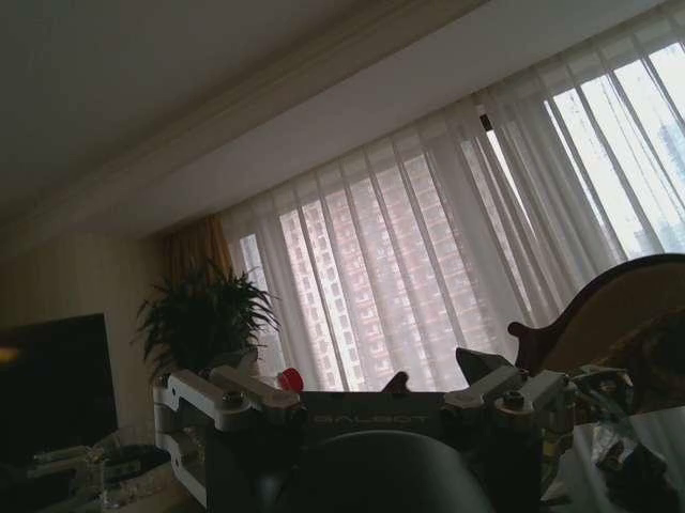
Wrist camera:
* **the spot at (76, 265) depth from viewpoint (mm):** 2504
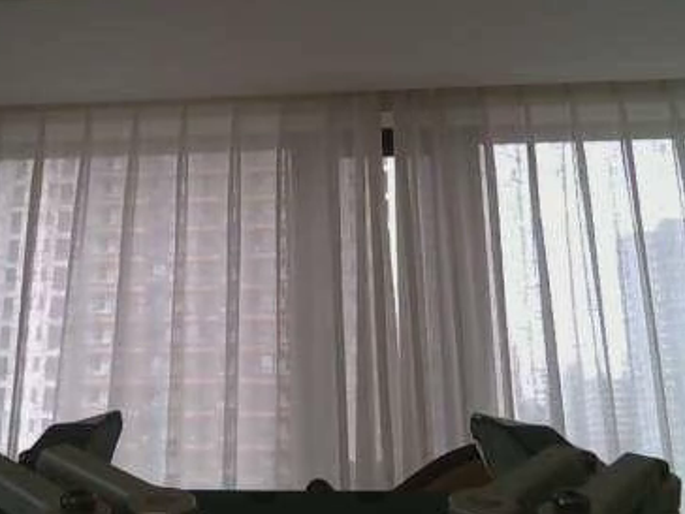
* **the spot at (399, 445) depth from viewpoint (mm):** 2453
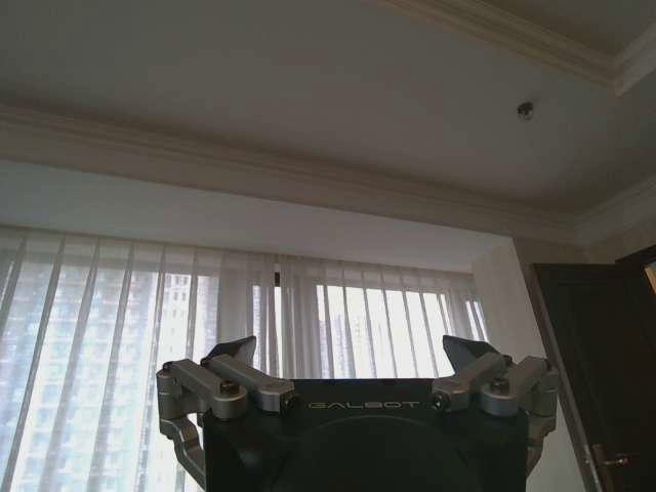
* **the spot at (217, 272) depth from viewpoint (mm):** 2672
